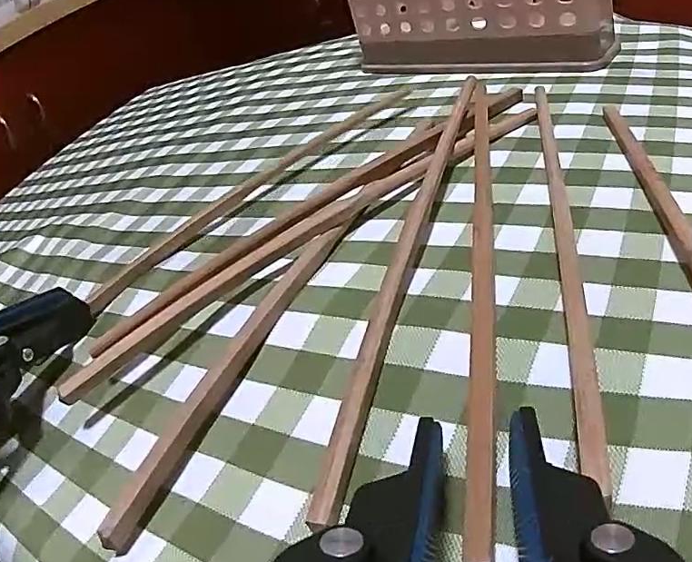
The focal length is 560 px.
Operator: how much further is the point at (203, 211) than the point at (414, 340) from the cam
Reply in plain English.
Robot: Around 0.109 meters deeper.
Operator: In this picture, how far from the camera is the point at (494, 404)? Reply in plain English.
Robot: That's 0.132 meters.
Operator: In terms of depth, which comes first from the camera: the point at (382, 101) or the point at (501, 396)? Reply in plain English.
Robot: The point at (501, 396) is closer.
